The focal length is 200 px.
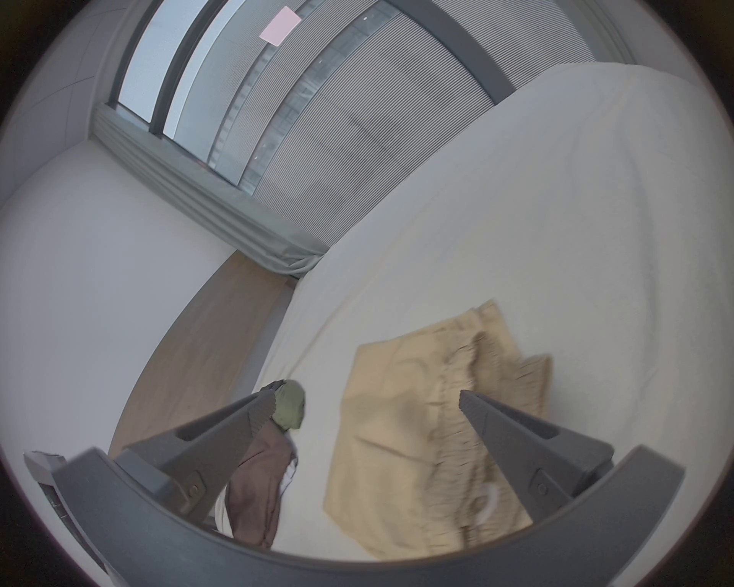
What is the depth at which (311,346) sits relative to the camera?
52.7cm

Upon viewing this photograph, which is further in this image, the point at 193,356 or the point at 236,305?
the point at 236,305

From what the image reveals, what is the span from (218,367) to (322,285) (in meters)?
0.631

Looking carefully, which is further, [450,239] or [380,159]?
[380,159]

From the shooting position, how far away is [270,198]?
107.3 centimetres

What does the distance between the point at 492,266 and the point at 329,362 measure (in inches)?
13.85

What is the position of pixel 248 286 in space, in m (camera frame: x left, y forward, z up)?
(0.691, 1.063, 0.043)

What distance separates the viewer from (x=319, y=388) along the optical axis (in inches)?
15.05

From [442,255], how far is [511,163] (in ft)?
0.837

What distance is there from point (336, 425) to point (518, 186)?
1.619 feet

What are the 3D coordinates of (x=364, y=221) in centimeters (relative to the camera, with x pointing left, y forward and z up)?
(0.8, 93.0, 35.5)

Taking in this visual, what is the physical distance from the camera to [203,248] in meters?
1.003

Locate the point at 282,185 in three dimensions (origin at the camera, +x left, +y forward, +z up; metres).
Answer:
(0.487, 1.024, 0.637)

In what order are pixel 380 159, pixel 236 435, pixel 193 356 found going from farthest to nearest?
pixel 380 159 → pixel 193 356 → pixel 236 435

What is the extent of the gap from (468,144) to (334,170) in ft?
2.315

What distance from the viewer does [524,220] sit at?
8.52 inches

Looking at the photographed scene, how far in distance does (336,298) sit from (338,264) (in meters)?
0.261

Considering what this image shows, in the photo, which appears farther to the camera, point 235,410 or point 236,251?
point 236,251

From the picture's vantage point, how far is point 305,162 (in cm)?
94.1

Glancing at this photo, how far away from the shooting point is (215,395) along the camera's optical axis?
0.682 metres

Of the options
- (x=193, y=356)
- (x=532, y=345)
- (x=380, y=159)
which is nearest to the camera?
(x=532, y=345)

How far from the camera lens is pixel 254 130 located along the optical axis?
0.817m

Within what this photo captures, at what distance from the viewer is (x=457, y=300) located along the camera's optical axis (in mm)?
245
